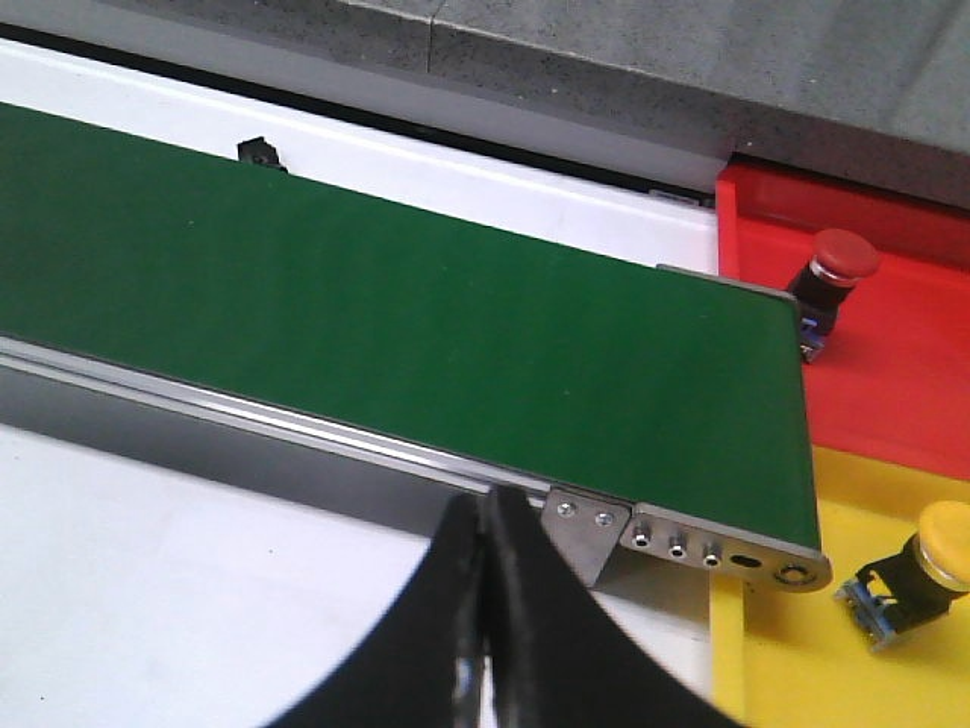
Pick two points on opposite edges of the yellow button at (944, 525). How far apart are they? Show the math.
Physical span ≈ 3.0 cm
Opposite edges: (944, 501), (944, 571)
Apparent span = 571 − 501 = 70 px
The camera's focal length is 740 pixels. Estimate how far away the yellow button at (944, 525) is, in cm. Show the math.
Depth = focal length × physical span / apparent span = 740 × 3.0 / 70 = 31.7 cm
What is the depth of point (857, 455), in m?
0.379
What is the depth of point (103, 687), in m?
0.291
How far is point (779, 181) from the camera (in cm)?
53.4
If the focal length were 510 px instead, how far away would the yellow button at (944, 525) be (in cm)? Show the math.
Depth = focal length × physical span / apparent span = 510 × 3.0 / 70 = 21.9 cm
